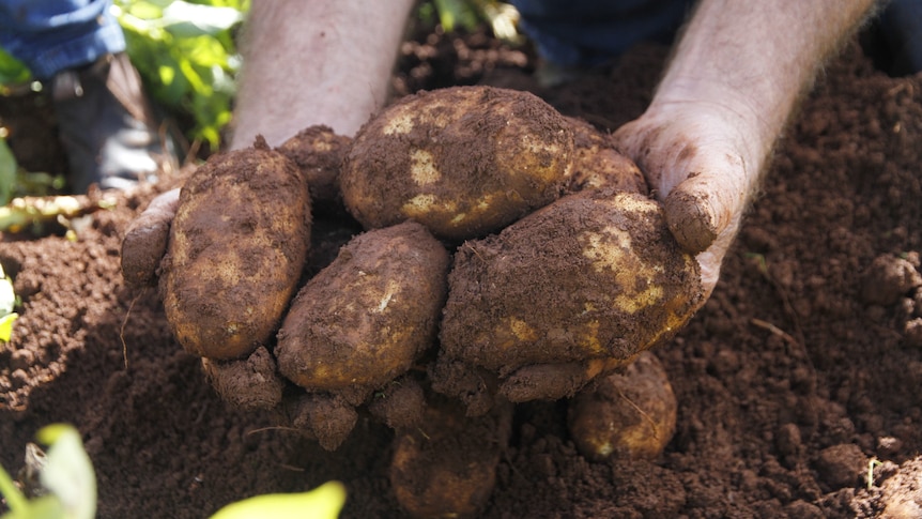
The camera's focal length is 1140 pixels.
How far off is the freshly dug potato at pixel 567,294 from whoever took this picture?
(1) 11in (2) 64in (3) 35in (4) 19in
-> 4
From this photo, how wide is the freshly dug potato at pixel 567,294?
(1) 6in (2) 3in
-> 2
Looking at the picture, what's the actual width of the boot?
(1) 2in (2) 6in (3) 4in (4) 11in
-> 3
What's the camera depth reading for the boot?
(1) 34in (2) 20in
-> 1
